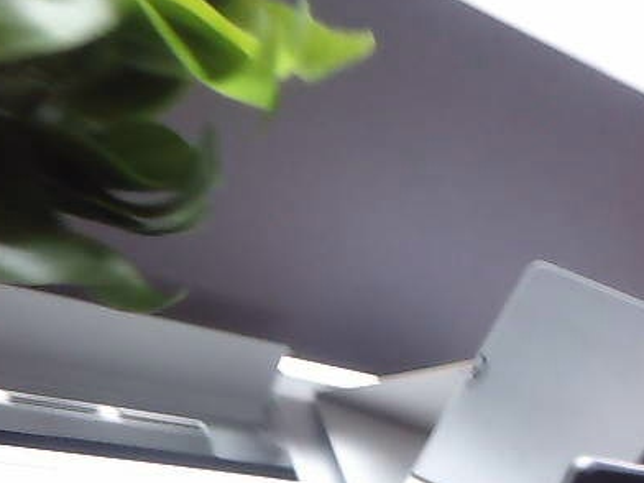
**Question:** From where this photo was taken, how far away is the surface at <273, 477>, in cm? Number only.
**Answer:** 52.6

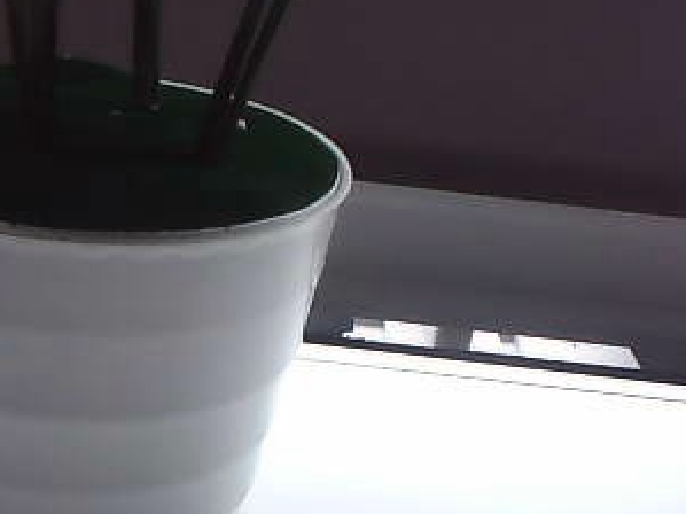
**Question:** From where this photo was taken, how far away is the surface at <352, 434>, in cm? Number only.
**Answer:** 44.5

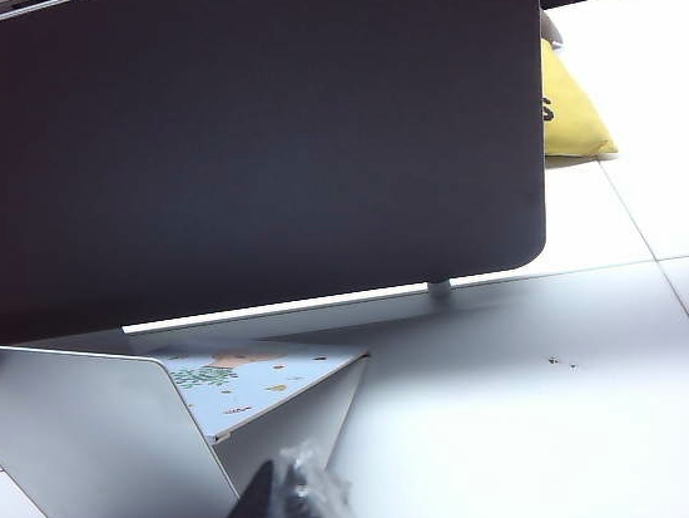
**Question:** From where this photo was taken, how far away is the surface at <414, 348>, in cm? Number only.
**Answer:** 54.2

